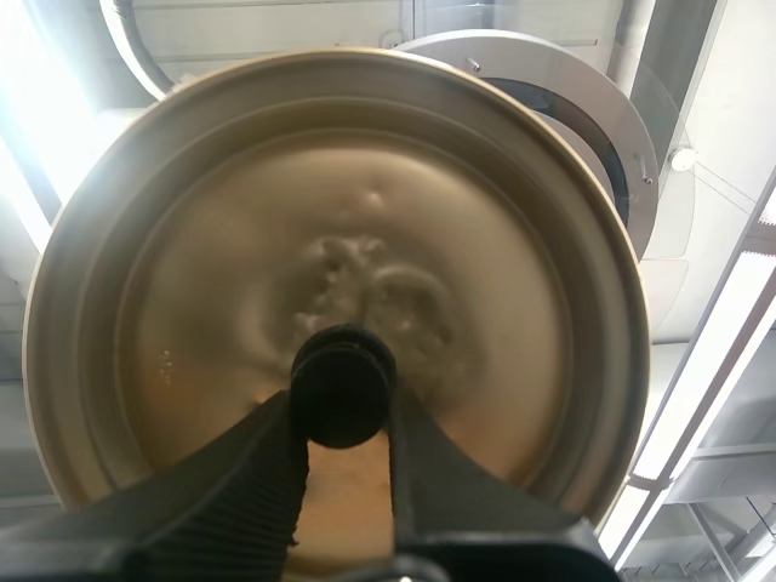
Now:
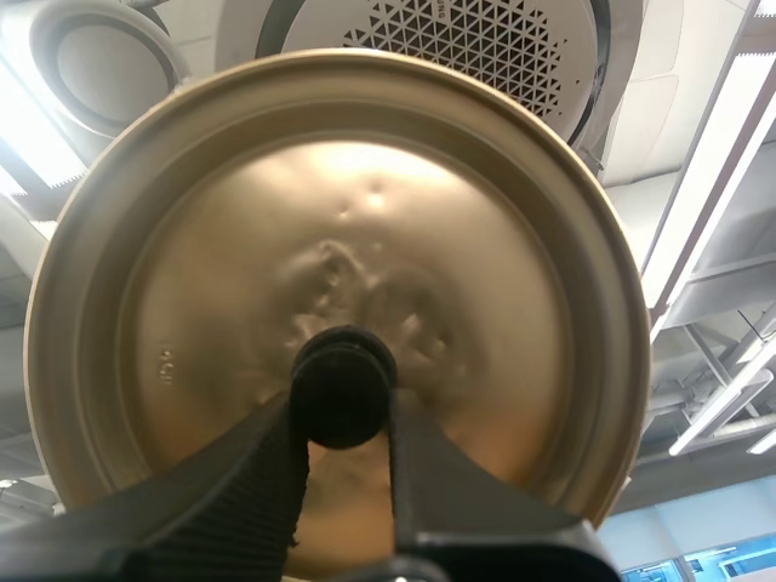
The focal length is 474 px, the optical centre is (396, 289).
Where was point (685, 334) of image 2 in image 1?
[689, 513]
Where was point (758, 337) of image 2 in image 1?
[768, 532]
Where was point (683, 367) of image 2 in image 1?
[685, 551]
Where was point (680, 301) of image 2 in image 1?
[685, 476]
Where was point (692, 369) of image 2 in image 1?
[696, 554]
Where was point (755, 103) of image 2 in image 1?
[760, 297]
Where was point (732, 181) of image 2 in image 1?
[739, 365]
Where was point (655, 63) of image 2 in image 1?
[667, 246]
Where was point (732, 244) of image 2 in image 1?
[739, 425]
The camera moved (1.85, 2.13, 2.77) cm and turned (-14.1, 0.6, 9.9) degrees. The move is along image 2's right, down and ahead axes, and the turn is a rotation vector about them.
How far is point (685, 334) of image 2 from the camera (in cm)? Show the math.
In image 1: (689, 513)
Lens distortion: small
Corrected for the turn = (689, 513) rotated by (14.1, -0.6, -9.9) degrees = (685, 335)
Disparity in y = 335 − 334 = 1 px, too small to triangulate
Depth by eye ≈ 348.4 cm
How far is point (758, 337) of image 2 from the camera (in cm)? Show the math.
In image 1: (768, 532)
Lens distortion: small
Corrected for the turn = (768, 532) rotated by (14.1, -0.6, -9.9) degrees = (757, 339)
Disparity in y = 339 − 337 = 2 px, too small to triangulate
Depth by eye ≈ 324.1 cm
